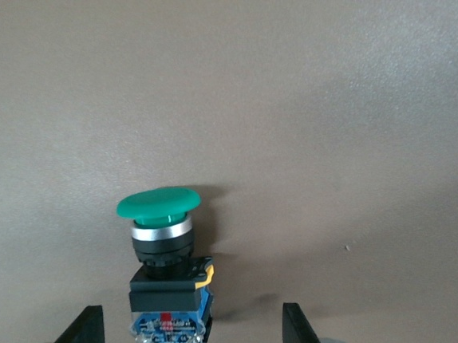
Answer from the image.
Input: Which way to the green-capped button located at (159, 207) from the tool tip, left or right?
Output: Left.
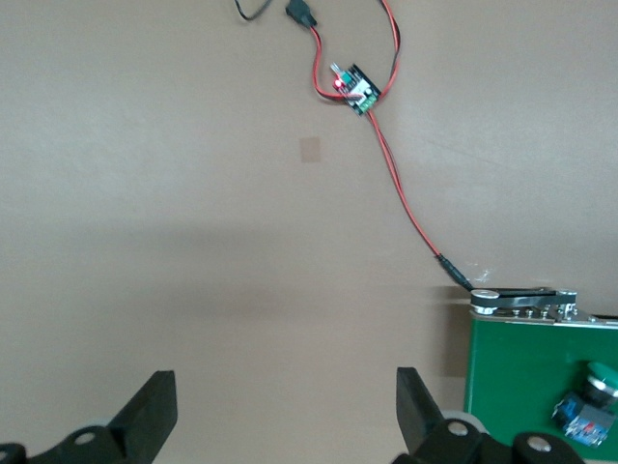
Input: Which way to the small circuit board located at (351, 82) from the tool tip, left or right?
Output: Right.
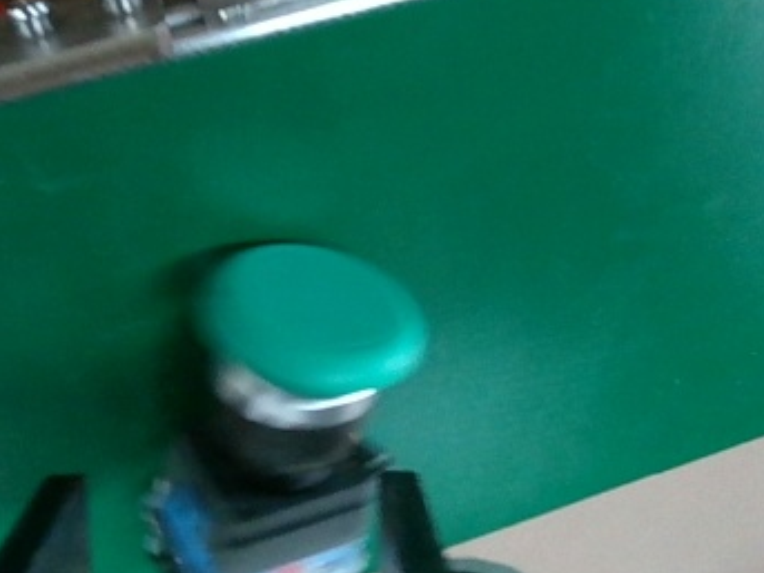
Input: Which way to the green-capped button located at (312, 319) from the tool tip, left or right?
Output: Right.
